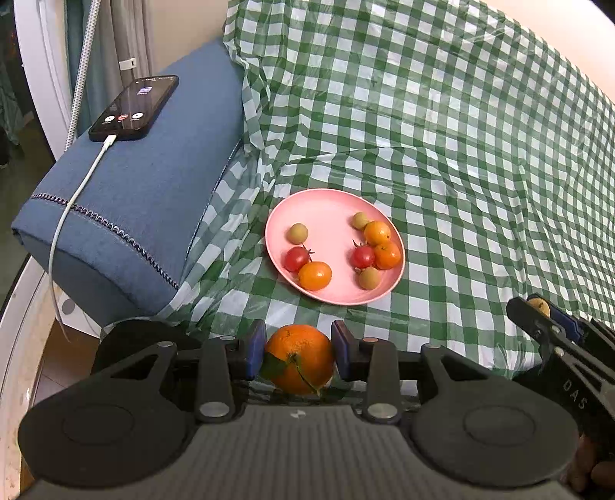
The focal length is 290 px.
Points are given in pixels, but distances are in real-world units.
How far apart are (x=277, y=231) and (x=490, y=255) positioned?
1.285 ft

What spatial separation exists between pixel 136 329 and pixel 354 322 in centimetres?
25.1

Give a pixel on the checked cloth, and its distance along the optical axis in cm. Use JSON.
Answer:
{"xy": [461, 135], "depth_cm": 58.9}

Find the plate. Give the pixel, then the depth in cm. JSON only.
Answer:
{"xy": [331, 208], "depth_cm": 44.0}

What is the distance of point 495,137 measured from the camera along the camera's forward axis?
58.2 centimetres

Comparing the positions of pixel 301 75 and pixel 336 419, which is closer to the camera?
pixel 336 419

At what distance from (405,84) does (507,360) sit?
620 mm

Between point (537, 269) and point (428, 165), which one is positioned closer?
point (537, 269)

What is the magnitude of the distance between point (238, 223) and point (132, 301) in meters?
0.170

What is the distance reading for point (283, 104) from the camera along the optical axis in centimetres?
55.7

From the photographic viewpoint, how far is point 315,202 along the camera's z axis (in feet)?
1.428

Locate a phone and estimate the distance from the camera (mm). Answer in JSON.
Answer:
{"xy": [135, 108], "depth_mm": 266}

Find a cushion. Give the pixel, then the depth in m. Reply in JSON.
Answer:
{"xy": [146, 200], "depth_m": 0.239}

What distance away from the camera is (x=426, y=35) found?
0.486 m

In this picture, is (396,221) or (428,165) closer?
(396,221)

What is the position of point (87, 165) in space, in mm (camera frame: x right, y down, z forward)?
(-211, -90, 215)

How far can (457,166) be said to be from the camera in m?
0.584

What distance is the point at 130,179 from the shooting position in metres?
0.232

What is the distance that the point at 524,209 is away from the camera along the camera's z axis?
0.526 metres

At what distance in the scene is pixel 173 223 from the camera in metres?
0.272

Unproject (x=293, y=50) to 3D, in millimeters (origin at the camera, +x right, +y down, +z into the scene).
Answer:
(-14, -461, 520)
